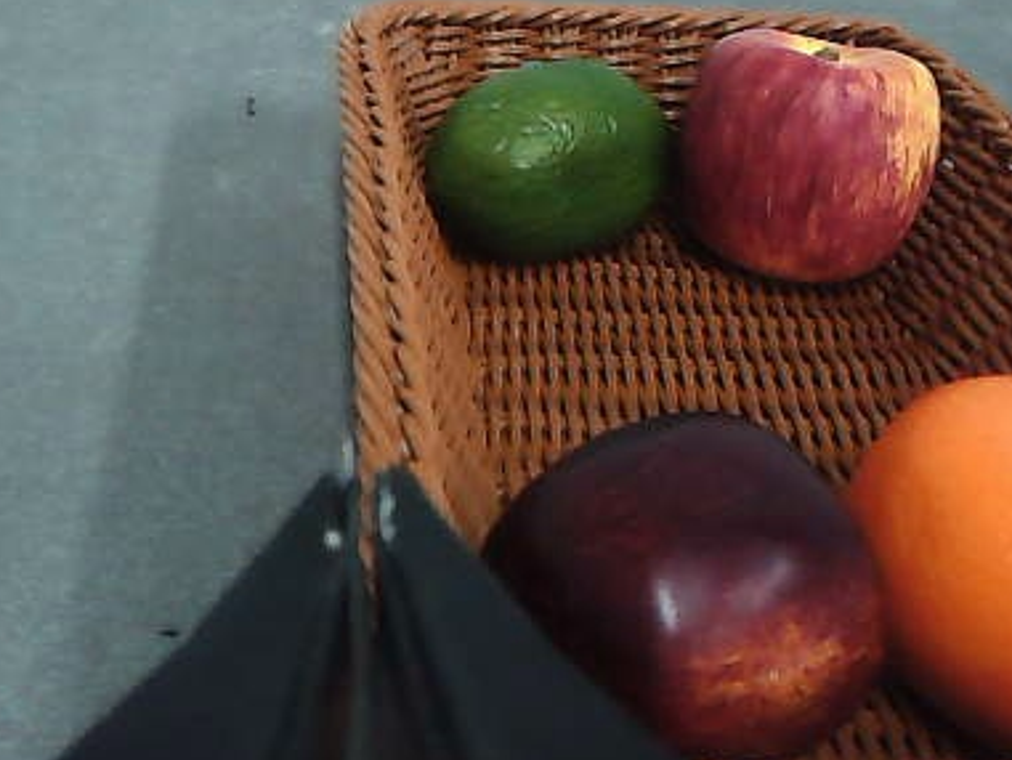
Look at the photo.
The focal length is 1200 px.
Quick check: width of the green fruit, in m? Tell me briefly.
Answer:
Looks like 0.07 meters.
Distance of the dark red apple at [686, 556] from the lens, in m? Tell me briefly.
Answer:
0.19 meters, roughly.
